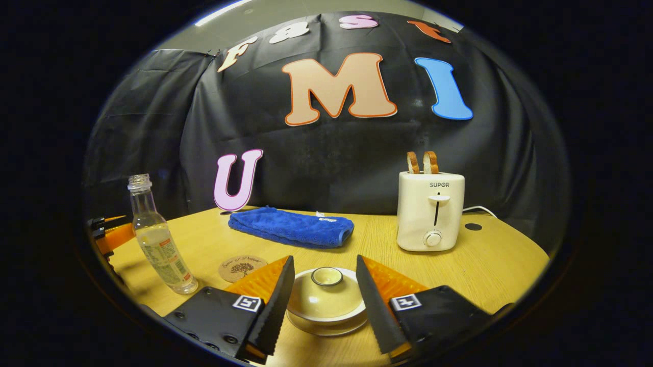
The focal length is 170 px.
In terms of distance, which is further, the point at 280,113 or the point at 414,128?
the point at 280,113

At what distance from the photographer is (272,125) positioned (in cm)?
60.9

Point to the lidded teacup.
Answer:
(326, 298)

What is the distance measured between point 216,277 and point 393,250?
0.352 meters

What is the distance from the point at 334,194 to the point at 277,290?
0.529 m

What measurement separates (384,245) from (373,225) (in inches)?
5.29

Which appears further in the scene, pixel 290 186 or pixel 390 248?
pixel 290 186

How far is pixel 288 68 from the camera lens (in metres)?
0.520

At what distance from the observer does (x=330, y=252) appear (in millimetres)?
317

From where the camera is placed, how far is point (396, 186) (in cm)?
51.6

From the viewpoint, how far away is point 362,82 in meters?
0.454

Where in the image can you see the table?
(490, 265)

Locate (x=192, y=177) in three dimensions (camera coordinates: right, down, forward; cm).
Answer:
(-95.9, -8.1, 85.9)

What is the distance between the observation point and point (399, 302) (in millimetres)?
58

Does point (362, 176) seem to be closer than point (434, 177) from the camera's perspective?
No

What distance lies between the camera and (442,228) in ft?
0.780

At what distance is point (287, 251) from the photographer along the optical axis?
0.319 meters

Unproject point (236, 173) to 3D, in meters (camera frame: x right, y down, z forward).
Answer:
(-0.460, -0.081, 0.728)

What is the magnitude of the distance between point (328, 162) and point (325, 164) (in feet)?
0.052
